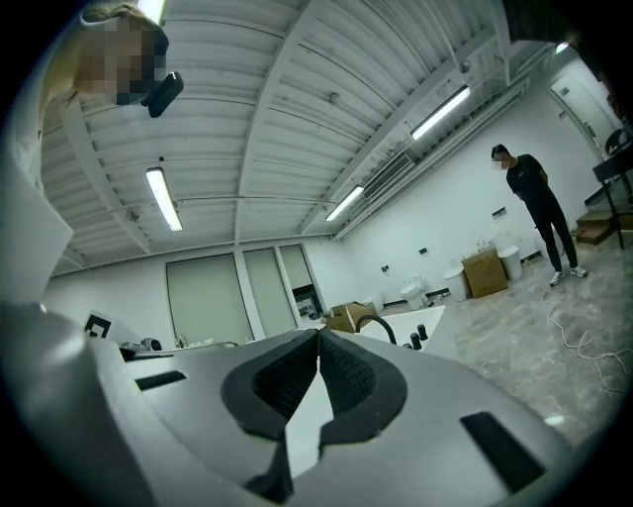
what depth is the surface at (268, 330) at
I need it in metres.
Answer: 3.081
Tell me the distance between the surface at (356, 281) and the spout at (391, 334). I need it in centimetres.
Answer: 423.5
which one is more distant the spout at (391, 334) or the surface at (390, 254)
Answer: surface at (390, 254)
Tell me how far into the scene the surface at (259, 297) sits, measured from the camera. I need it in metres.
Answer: 3.290
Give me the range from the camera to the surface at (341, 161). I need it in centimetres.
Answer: 233.6
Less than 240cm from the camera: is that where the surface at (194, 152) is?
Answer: yes
